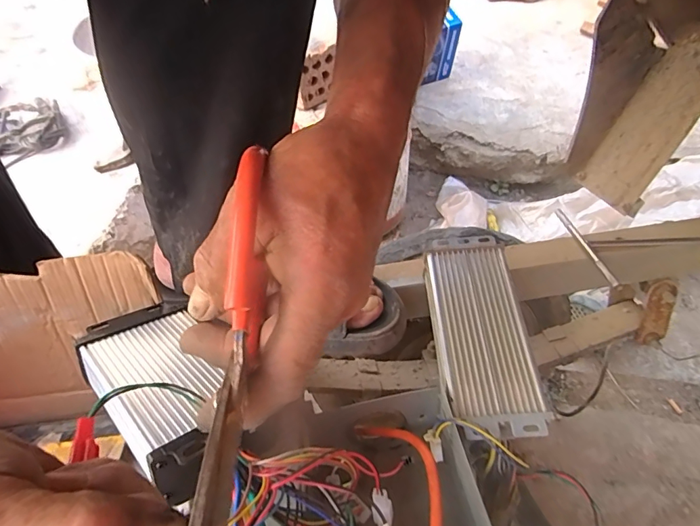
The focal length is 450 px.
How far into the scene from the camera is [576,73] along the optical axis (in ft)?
4.284

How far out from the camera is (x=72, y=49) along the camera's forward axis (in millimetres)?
1409

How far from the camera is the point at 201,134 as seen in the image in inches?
11.61

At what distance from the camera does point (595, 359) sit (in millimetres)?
962

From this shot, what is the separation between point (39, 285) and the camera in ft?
1.278

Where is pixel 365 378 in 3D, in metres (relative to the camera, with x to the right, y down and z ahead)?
(0.021, 0.155, 0.592)

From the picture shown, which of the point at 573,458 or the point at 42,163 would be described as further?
the point at 42,163

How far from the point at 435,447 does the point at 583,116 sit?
1.650 feet

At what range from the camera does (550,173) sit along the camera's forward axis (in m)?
1.278

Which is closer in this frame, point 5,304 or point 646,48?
point 5,304

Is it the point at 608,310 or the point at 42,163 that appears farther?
the point at 42,163

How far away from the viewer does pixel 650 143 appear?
1.822 ft

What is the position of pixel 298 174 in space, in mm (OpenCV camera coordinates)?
(-22, -38, 194)

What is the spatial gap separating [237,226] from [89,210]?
1190 millimetres

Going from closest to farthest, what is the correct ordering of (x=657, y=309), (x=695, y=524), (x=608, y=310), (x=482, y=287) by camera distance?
1. (x=482, y=287)
2. (x=657, y=309)
3. (x=608, y=310)
4. (x=695, y=524)

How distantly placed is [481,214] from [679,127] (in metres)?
0.610

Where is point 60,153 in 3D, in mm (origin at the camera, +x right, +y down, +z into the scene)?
(-735, -276, 1166)

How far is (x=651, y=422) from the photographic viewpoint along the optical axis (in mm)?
914

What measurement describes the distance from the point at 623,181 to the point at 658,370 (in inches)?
24.87

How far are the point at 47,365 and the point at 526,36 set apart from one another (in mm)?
1546

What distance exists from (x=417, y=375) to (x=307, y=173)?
47.1 centimetres

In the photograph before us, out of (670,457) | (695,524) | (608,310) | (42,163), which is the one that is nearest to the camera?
(608,310)

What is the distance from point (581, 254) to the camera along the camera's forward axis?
0.509 m
